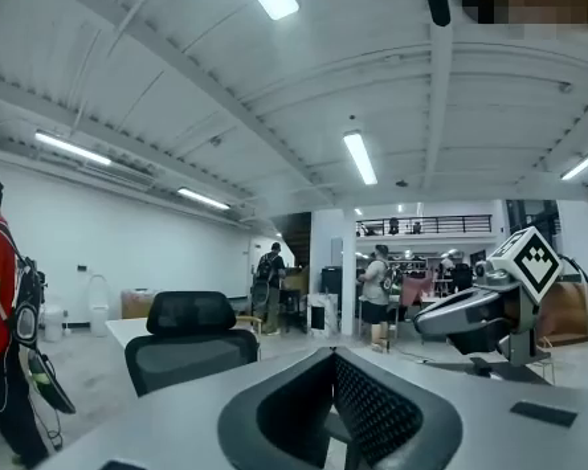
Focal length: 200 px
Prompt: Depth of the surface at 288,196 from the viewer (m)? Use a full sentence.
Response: The surface at 288,196 is at a depth of 4.527 m.

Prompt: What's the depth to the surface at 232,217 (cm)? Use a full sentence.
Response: Looking through the camera, the surface at 232,217 is about 538.2 cm away.

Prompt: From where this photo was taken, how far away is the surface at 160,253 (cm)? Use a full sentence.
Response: The surface at 160,253 sits 421.9 cm from the camera.

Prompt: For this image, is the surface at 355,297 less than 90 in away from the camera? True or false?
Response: false

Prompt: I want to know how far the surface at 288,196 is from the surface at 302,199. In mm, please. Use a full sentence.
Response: From the surface at 288,196 to the surface at 302,199 it is 340 mm.

